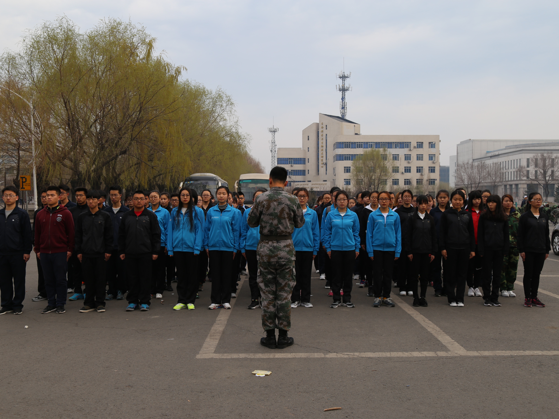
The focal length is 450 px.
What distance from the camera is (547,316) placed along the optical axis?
6607 millimetres

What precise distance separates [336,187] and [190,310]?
14.6 ft

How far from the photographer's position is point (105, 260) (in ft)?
23.2

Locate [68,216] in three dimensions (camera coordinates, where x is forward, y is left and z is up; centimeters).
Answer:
(703, 336, -11)

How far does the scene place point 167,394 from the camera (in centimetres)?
382

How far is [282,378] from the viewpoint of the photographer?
13.8 feet

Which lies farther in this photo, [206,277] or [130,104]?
[130,104]

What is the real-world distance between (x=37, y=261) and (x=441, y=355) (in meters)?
7.62

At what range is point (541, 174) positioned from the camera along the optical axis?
73047 mm

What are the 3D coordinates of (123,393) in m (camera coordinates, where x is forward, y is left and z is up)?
(3.85, 1.36, -1.60)

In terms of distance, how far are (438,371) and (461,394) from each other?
0.54m

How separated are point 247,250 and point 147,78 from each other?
55.8 ft

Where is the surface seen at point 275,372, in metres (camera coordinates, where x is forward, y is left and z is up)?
(4.35, 0.04, -1.59)

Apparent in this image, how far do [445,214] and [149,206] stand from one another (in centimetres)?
579

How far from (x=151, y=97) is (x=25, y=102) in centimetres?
638

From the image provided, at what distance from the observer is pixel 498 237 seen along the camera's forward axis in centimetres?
739

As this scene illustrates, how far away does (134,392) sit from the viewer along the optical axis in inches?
152

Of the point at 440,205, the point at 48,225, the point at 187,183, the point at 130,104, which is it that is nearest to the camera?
the point at 48,225

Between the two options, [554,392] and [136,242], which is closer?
[554,392]

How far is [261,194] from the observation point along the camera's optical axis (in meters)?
5.21

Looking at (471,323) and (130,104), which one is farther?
(130,104)

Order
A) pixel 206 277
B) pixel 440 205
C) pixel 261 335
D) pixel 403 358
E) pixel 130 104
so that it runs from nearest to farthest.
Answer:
pixel 403 358 < pixel 261 335 < pixel 440 205 < pixel 206 277 < pixel 130 104

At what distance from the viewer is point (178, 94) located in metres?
27.8
